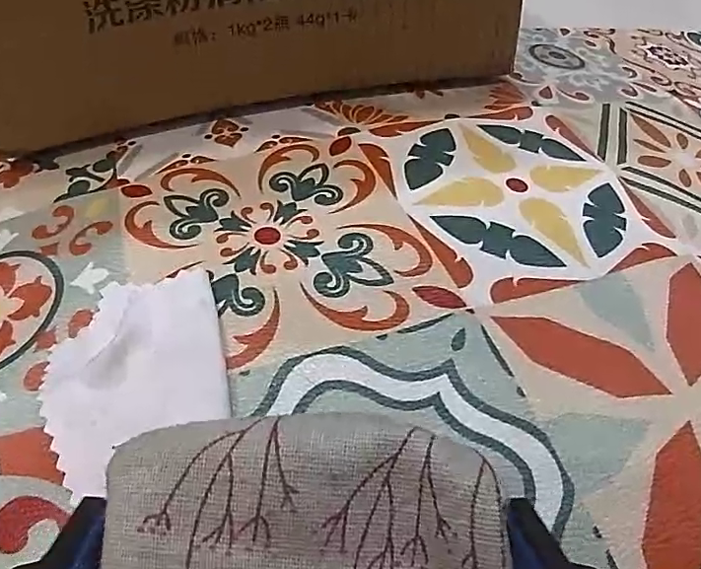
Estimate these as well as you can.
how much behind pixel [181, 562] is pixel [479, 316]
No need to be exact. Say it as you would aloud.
seven centimetres

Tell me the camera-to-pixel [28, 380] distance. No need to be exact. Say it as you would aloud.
fifteen centimetres

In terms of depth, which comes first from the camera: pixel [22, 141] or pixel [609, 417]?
pixel [609, 417]

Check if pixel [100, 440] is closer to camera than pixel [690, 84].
yes

